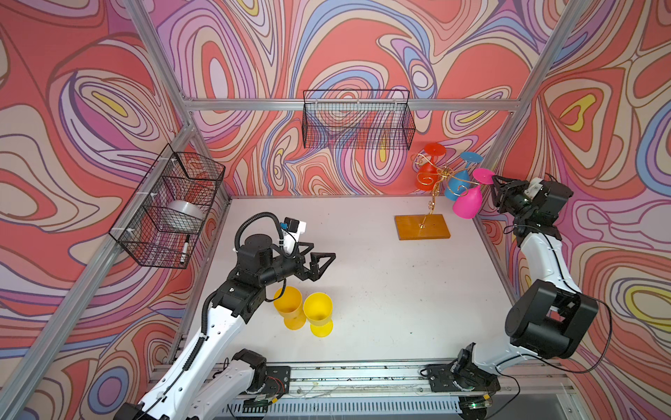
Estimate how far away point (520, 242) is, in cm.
62.7
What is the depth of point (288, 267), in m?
0.609
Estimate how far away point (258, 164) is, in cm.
113.9
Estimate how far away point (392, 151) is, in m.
1.116
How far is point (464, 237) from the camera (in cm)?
108.8
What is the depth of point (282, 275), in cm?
60.0
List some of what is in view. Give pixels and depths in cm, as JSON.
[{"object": "blue wine glass", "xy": [456, 181], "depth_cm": 95.5}, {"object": "orange wooden rack base", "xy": [424, 226], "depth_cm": 110.6}, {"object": "red wine glass", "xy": [428, 174], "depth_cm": 96.5}]
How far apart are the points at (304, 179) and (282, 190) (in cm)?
13.1
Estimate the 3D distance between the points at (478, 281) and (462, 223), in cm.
28.0
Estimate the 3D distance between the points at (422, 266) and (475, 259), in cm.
22.4
